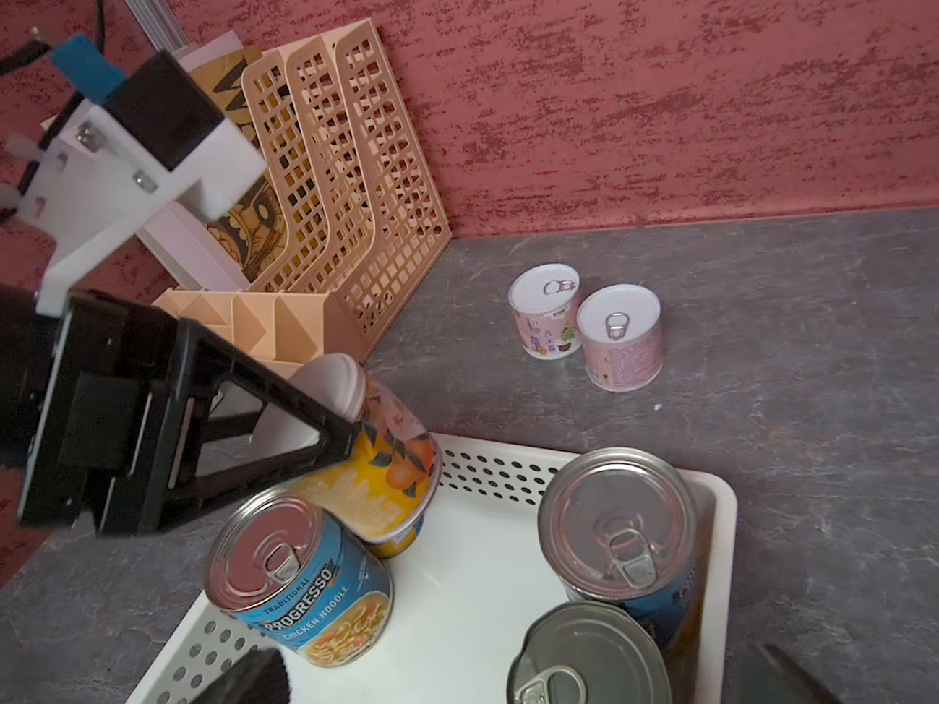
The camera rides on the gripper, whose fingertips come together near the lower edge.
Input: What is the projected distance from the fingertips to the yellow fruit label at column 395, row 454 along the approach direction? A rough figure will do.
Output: 6 in
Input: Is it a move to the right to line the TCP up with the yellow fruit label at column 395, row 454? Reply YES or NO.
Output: NO
